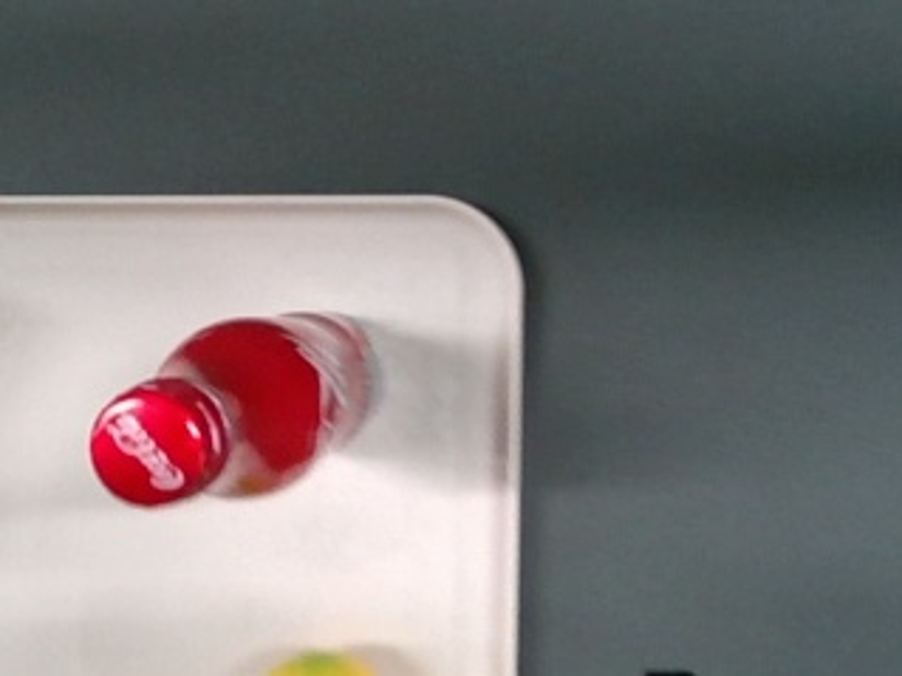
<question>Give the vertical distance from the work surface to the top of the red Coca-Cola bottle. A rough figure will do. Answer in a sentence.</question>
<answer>Its top is 177 mm up.</answer>
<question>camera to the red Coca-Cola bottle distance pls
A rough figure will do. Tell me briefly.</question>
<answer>Roughly 274 mm.</answer>
